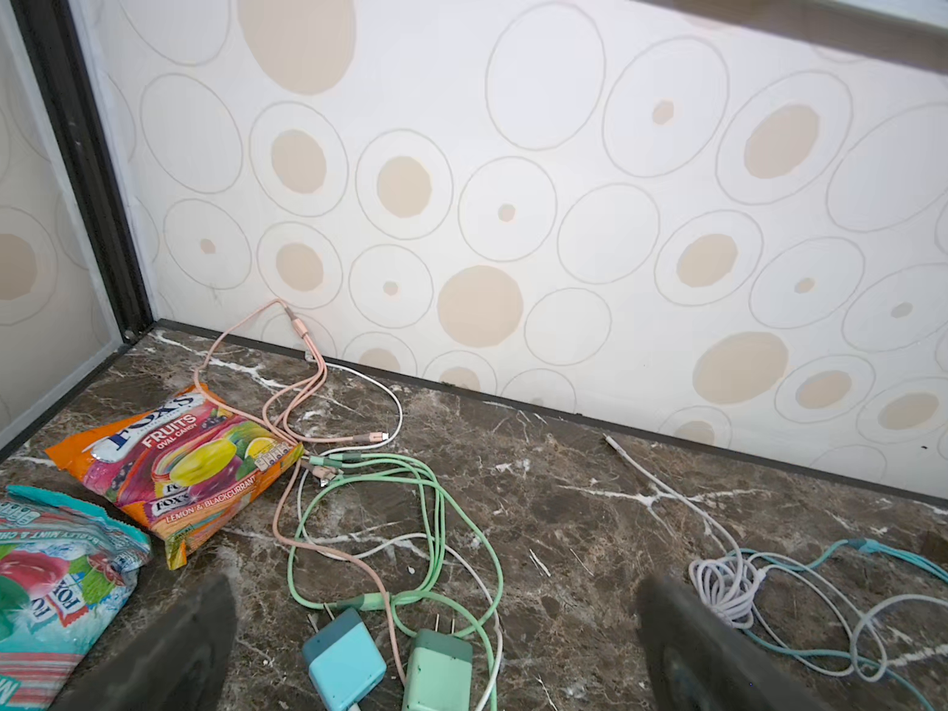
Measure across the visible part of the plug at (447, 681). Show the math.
Physical size ≈ 4.3 cm
Opposite edges: (407, 678), (471, 683)
Apparent size = √((471 − 407)² + (683 − 678)²) = 64 px
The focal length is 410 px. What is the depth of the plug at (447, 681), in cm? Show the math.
Distance from the camera = focal length × physical size / apparent size = 410 × 4.3 / 64 = 27.5 cm
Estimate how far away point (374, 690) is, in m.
0.280
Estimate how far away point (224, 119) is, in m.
0.410
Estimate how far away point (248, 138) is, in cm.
41.9
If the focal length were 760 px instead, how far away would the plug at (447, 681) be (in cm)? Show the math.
Distance from the camera = focal length × physical size / apparent size = 760 × 4.3 / 64 = 51.1 cm
